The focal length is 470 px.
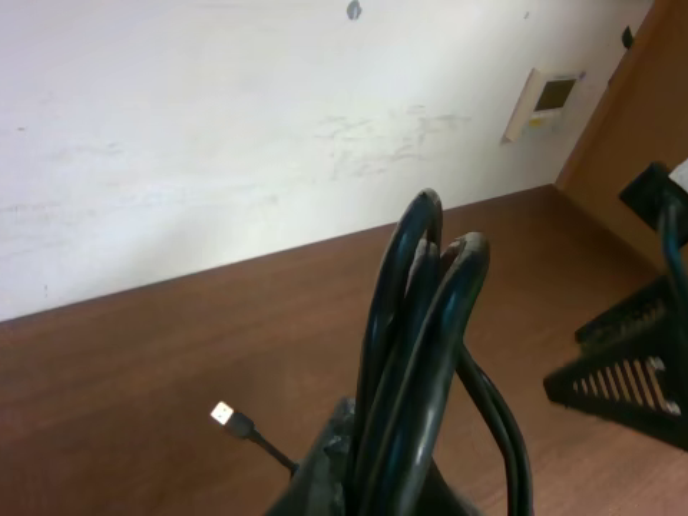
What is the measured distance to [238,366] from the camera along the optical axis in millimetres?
544

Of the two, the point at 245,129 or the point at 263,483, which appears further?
the point at 245,129

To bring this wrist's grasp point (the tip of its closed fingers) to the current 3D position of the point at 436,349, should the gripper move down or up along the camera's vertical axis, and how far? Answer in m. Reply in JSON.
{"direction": "up", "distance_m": 0.019}

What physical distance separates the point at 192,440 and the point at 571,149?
856 mm

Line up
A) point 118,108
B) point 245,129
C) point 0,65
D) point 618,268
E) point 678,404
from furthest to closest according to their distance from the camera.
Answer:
point 618,268
point 245,129
point 118,108
point 0,65
point 678,404

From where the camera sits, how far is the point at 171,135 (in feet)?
1.61

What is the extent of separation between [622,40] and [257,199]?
0.68 m

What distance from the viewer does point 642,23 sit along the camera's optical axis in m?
0.76

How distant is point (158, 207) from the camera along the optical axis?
0.54 meters

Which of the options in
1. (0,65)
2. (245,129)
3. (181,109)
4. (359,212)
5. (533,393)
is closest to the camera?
(0,65)

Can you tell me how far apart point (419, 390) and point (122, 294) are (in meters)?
0.59

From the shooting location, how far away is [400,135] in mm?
650

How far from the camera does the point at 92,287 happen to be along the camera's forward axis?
0.57 meters

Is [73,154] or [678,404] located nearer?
[678,404]

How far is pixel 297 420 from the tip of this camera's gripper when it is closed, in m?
0.44

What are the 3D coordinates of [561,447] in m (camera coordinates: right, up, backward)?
(0.255, -0.223, -0.524)

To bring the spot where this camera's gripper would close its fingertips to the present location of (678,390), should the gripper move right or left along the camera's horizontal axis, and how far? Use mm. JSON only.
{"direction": "right", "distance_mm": 141}

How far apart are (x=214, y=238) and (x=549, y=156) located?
0.66 metres

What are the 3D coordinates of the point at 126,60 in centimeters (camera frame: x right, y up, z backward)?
(-19.1, 17.4, -42.5)

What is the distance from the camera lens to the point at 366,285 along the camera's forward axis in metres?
0.67

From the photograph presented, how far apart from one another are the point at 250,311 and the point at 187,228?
0.13m

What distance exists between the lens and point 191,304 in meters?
0.60

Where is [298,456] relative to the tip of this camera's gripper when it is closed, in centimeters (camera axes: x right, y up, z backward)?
(-5.2, -16.9, -38.3)

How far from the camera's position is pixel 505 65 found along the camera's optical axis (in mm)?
658

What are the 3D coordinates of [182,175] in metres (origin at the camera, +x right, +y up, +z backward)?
(-0.177, 0.091, -0.529)

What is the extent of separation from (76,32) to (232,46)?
0.426ft

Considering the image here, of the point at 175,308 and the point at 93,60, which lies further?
the point at 175,308
